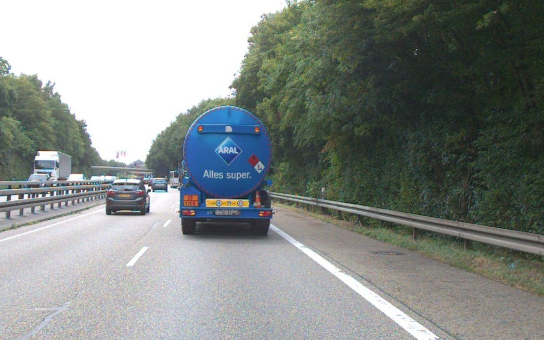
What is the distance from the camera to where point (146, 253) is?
16146mm

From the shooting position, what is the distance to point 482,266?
14.3 meters

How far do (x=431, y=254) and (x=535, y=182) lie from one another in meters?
4.13

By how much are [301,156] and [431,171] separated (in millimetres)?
34776

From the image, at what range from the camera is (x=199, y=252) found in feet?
54.2

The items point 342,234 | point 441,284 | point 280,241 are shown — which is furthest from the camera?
point 342,234

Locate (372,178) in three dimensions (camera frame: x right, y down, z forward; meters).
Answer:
(4.74, 0.37, 36.94)

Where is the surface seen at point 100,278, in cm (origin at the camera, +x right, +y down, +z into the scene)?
(-266, 160, 1192)

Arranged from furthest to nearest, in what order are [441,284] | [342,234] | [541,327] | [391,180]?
1. [391,180]
2. [342,234]
3. [441,284]
4. [541,327]

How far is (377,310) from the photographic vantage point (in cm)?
946

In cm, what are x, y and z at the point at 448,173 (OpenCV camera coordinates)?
(557, 10, 2478)

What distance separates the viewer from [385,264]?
584 inches

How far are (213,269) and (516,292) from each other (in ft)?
16.4

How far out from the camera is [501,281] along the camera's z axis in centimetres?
1260

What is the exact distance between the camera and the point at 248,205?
19813mm

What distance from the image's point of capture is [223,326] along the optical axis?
8202mm

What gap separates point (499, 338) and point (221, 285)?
4.58 metres

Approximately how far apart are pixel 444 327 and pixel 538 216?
39.6 feet

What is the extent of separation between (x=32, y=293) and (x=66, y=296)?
21.0 inches

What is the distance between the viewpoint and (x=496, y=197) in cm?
2083

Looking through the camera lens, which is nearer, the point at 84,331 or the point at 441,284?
the point at 84,331

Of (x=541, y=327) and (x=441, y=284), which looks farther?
(x=441, y=284)
